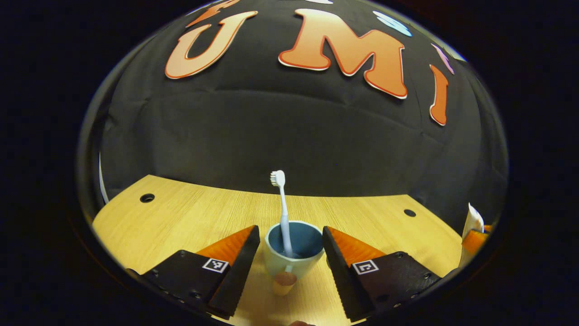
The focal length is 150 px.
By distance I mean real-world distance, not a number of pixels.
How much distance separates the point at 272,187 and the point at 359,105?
1.182ft

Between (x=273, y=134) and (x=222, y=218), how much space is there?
271 millimetres

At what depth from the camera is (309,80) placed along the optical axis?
28.7 centimetres

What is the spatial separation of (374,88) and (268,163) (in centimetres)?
37.9

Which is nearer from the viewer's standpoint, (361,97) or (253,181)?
(361,97)

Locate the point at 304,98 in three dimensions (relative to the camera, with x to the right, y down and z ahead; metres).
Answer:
(0.037, -0.182, 0.308)

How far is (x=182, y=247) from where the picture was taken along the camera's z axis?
185 mm

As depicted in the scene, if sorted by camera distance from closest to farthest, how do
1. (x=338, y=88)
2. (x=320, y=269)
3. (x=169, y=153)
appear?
1. (x=320, y=269)
2. (x=338, y=88)
3. (x=169, y=153)

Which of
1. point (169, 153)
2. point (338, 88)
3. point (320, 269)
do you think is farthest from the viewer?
point (169, 153)

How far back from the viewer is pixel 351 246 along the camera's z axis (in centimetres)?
9.3

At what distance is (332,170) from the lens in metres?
0.398

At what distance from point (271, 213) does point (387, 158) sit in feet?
1.320

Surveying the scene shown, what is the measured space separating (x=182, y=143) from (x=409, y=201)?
0.889 meters

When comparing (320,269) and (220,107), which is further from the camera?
(220,107)

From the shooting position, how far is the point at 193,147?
0.358 metres

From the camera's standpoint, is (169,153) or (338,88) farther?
(169,153)

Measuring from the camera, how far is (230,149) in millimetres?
363

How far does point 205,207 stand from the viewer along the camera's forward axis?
33.6cm

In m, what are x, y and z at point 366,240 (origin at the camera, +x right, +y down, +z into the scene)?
(0.188, 0.206, 0.269)

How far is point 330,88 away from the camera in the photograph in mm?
294

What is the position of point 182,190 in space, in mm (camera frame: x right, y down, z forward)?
(-358, 96, 383)

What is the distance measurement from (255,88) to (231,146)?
180 mm

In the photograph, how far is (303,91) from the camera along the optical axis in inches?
11.82
